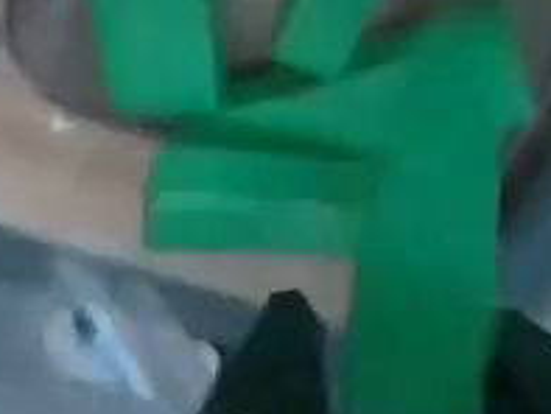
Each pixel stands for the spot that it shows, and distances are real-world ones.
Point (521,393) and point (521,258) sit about 141 millimeters from each other.
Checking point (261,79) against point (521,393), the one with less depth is point (521,393).
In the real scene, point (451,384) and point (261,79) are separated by 109 millimeters, point to point.
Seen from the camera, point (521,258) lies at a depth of 219 millimeters.
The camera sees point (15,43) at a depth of 210 millimeters.
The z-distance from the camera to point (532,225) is 214 millimeters.
